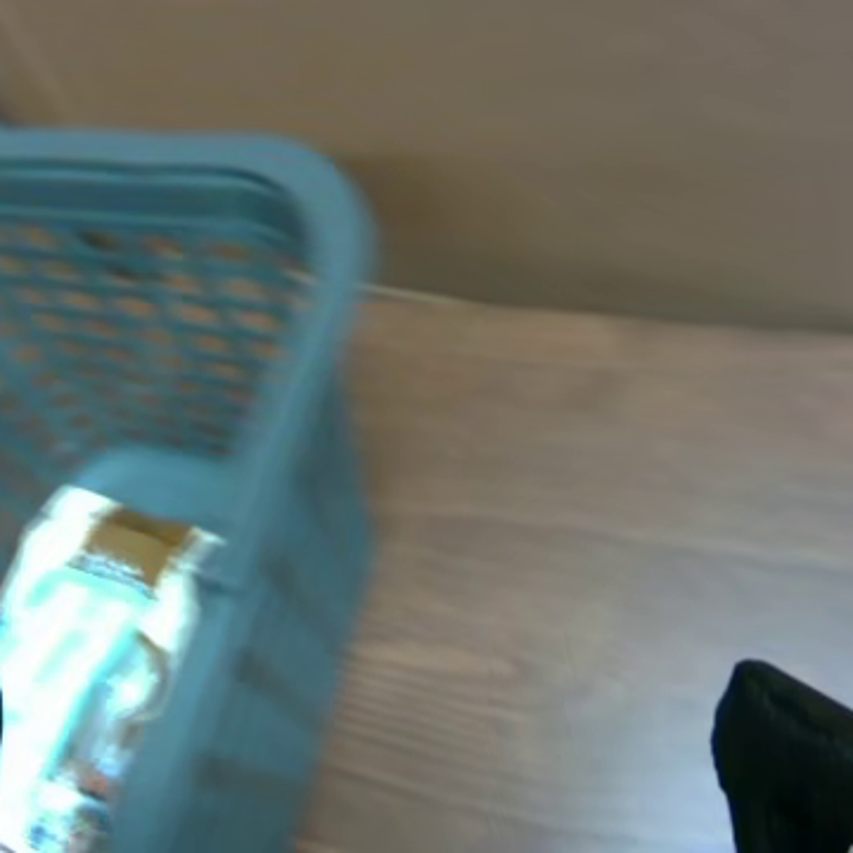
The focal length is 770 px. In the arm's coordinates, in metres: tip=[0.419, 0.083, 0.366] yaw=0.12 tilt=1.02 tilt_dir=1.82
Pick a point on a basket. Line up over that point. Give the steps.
Basket: pixel (27, 311)
Spot straight below the gripper: (479, 850)
Offset right in the picture ≈ -0.213 m
Offset up in the picture ≈ 0.253 m
Picture right, in the arm's axes = (cos(yaw), sin(yaw)) = (cos(0.12), sin(0.12)) = (0.993, 0.120)
Picture up, in the arm's axes = (-sin(yaw), cos(yaw)) = (-0.120, 0.993)
Move = offset right · picture right + offset up · picture up = -0.213 · (0.993, 0.120) + 0.253 · (-0.120, 0.993) = (-0.242, 0.226) m
Goal = tip + move = (0.419, 0.083) + (-0.242, 0.226) = (0.177, 0.309) m
Length of the move = √((-0.242)² + 0.226²) = 0.331 m
Lined up before the move (within 0.02 m)? 0.331 ≥ 0.02, so no
